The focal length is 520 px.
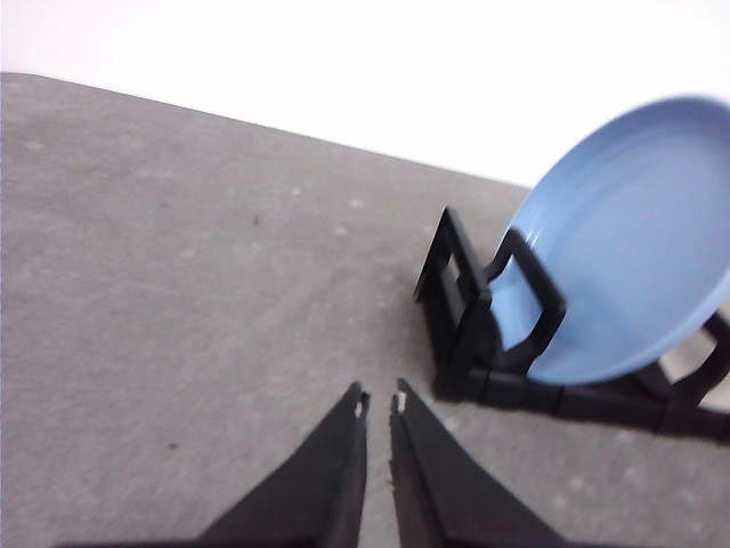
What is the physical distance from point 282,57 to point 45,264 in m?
0.423

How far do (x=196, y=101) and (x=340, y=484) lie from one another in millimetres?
692

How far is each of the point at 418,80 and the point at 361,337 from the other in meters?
0.438

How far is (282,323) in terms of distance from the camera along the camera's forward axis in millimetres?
346

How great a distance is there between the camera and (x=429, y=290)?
40.1 centimetres

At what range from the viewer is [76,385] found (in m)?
0.262

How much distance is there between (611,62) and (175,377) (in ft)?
2.132

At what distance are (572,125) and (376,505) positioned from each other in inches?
24.42

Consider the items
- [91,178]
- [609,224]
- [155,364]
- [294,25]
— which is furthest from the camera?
[294,25]

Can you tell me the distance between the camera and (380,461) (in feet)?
0.886

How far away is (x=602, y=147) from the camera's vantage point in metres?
0.389

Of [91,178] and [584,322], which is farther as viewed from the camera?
[91,178]

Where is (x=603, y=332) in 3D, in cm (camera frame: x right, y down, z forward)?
(13.9, 3.7, 32.3)

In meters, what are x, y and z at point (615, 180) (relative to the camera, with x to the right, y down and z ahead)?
(0.173, -0.068, 0.382)

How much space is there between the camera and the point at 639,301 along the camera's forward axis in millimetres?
310

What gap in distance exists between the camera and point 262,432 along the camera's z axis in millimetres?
267

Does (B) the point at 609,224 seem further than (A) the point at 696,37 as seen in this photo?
No

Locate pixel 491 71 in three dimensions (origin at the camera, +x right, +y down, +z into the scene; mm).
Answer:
(143, -261, 671)

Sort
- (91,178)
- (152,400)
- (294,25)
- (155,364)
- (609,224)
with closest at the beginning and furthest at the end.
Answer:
(152,400) < (155,364) < (609,224) < (91,178) < (294,25)

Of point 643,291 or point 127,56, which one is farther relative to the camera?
point 127,56

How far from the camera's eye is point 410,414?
0.350ft

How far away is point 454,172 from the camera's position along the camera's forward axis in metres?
0.741

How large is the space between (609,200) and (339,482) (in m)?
0.353
